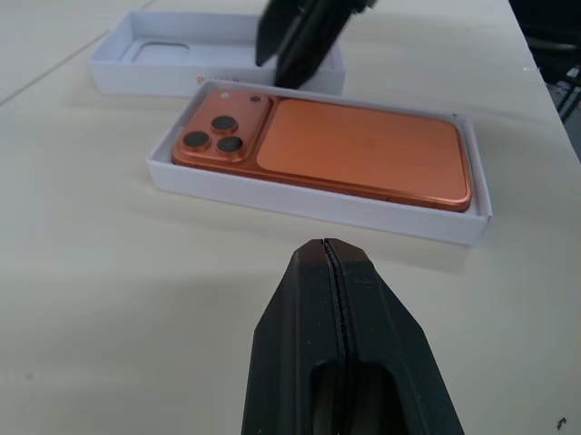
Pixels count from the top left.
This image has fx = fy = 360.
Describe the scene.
An orange phone lies back side up in an open white tray on a pale tabletop, with another white box part behind it. A dark gripper points in from the bottom, and another dark, blurry object hangs over the table at the top.
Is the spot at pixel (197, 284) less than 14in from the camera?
yes
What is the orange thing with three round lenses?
It is a smartphone, lying with its back facing up.
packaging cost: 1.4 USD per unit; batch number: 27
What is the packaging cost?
The packaging cost is 1.4 USD per unit.
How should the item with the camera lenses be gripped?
Gently, by its edges.
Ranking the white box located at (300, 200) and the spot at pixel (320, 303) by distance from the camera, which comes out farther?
white box located at (300, 200)
